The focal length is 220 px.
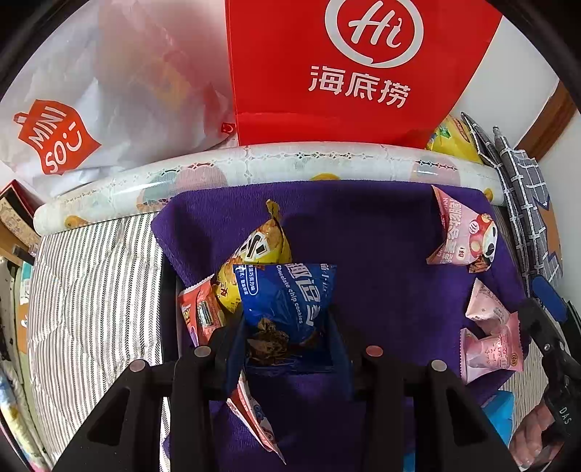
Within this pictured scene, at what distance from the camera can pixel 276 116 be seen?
0.589 feet

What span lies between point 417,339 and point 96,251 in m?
0.305

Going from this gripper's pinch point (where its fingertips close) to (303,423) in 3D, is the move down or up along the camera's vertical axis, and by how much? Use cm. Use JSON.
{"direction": "down", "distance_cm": 8.3}

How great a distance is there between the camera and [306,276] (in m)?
0.106

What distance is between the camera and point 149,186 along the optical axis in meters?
0.148

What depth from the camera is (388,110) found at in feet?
0.547

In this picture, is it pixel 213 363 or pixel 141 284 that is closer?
pixel 213 363

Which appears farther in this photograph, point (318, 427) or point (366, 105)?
point (366, 105)

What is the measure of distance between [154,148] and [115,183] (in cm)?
4.6

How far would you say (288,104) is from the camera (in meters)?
0.168

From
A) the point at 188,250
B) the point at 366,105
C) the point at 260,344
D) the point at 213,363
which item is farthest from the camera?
the point at 366,105

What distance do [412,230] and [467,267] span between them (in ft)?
0.260

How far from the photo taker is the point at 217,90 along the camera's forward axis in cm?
20.1

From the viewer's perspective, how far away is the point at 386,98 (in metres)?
0.155

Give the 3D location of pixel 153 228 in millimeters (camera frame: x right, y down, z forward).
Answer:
(-92, -17, 136)

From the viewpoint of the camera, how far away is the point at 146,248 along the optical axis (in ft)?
0.556

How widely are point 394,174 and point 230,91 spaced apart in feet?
0.708

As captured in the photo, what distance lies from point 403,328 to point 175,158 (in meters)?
0.230

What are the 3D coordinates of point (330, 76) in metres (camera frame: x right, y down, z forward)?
(0.037, -0.147, 0.141)

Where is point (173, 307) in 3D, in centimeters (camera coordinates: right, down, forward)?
(-7.1, 3.5, 12.5)

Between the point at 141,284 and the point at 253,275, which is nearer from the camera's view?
the point at 253,275

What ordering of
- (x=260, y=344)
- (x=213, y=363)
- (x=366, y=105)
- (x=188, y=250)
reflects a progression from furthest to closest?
(x=366, y=105)
(x=188, y=250)
(x=260, y=344)
(x=213, y=363)

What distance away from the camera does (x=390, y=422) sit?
42 millimetres

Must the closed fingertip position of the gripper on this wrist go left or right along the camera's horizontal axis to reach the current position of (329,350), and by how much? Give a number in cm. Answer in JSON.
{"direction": "right", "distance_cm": 2.0}

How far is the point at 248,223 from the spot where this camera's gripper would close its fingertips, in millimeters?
70

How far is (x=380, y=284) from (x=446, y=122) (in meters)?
0.270

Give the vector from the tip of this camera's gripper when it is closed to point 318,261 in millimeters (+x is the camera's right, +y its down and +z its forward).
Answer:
(25, -28, 37)
